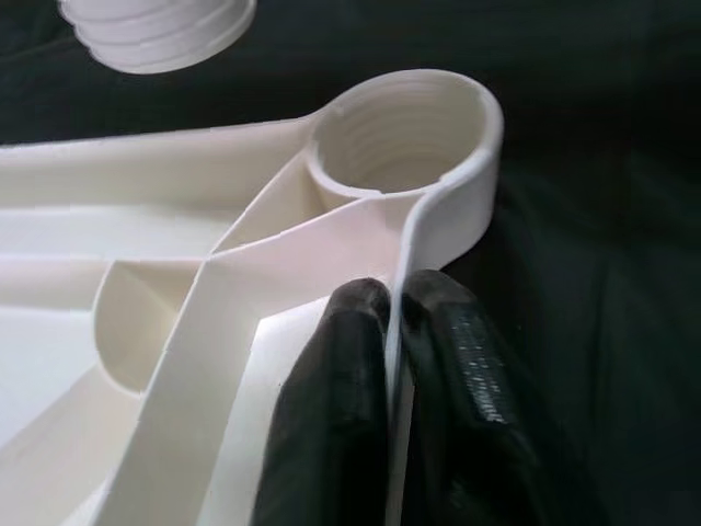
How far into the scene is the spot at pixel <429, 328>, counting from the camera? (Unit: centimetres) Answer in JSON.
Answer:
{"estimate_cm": 7.2}
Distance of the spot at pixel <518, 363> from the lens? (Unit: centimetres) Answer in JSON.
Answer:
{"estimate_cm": 6.6}
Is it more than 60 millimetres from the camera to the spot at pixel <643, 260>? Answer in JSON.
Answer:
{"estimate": true}
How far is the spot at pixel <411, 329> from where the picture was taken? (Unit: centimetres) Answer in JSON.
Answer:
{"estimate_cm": 8.0}
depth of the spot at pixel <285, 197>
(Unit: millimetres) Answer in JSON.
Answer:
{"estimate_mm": 148}
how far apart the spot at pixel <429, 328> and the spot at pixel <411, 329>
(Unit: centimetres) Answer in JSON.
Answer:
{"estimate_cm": 0.9}
